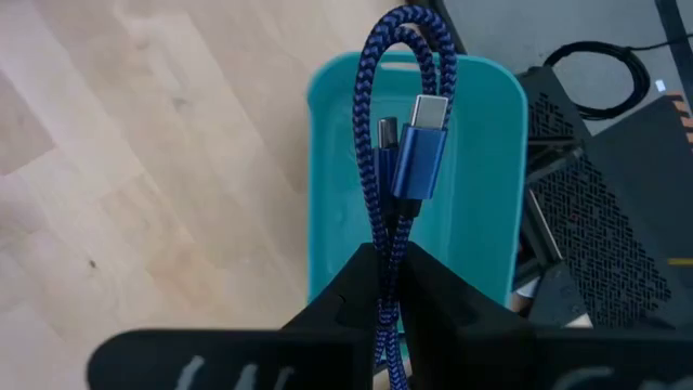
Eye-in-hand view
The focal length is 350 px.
Query: The surface at (423, 54) — depth in mm? Leave out the unit.
Result: 83
Query: Which of the surface at (420, 304) and the surface at (173, 325) is the camera farther from?
Result: surface at (173, 325)
Query: Give me the depth of the teal bin at pixel (324, 195). [mm] Leave out the unit.
Result: 292
Query: What's the camera depth reading for the surface at (179, 165) in mm? Leave out the unit.
Result: 284
Query: how far away is the surface at (420, 304) from the teal bin at pixel (324, 195)
[mm] Leave out the unit.
Result: 223
Query: Estimate the camera's range to the surface at (354, 247). [mm] Leave out the unit.
Result: 309
